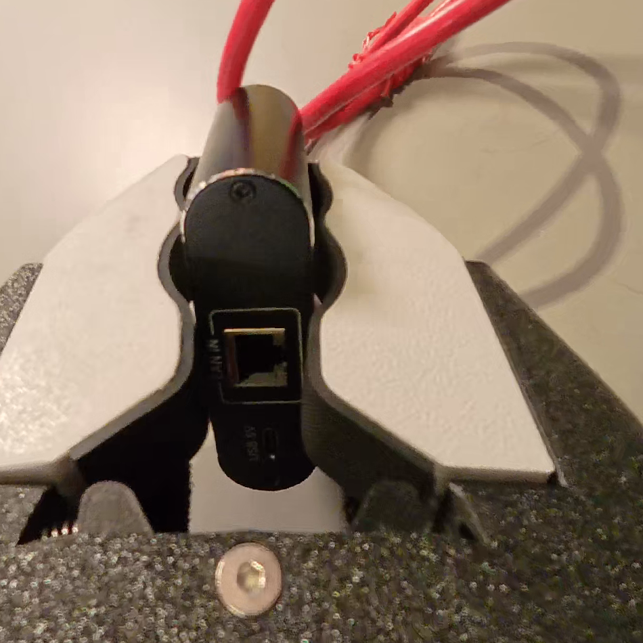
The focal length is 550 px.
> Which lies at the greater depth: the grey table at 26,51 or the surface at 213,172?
My answer is the grey table at 26,51.
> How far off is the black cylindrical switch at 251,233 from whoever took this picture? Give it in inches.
Somewhere near 3.5 inches.
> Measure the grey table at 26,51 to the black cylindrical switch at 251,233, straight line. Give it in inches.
Straight line: 11.2 inches.
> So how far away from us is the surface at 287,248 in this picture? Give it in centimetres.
The camera is 9.0 centimetres from the surface at 287,248.
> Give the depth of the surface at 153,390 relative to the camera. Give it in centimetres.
7.2 centimetres from the camera.
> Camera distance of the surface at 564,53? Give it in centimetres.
It's 21.0 centimetres away.
